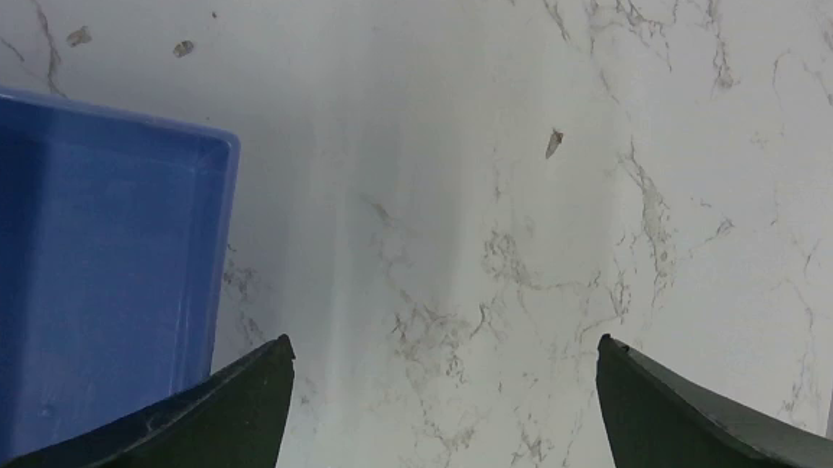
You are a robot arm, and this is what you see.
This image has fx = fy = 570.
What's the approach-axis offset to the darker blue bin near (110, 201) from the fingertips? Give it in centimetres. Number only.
5

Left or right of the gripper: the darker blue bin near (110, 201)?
left

